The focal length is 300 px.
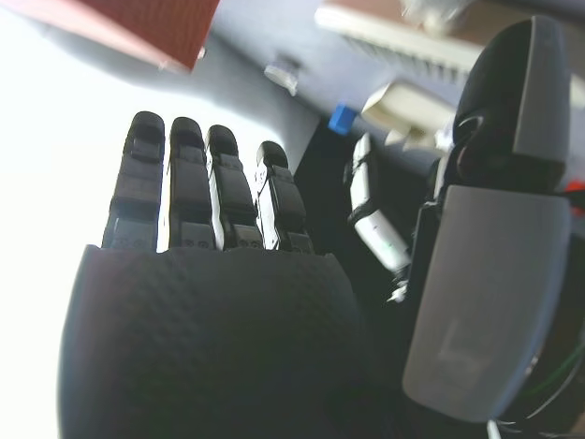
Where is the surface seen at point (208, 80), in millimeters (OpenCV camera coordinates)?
(-118, -194, 422)

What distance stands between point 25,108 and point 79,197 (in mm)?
108

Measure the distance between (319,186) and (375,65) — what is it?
0.364 meters

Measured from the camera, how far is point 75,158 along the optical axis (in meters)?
0.339

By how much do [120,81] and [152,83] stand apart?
3.7 cm

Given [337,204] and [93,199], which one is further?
[337,204]

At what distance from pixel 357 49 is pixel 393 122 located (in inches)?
5.15

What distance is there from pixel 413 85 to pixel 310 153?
1.081ft

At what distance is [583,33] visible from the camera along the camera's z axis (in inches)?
5.92

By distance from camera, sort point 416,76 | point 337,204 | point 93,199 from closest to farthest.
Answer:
point 416,76
point 93,199
point 337,204

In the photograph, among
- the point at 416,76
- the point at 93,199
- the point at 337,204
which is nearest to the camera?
the point at 416,76

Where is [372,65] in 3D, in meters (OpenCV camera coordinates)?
(0.074, -0.144, 0.282)

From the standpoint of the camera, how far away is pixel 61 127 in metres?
0.321

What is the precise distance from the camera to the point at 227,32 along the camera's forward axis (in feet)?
1.245

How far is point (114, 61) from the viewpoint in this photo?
34.0 centimetres

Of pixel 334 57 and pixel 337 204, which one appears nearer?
pixel 334 57

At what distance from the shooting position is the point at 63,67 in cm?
31.0

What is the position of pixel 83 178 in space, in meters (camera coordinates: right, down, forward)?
(-0.250, -0.050, 0.351)

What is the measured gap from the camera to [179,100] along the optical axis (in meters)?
0.401

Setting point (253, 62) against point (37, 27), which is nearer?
point (37, 27)

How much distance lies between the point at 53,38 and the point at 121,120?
99 mm

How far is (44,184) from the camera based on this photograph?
325 millimetres

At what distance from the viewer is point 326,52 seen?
0.998 feet
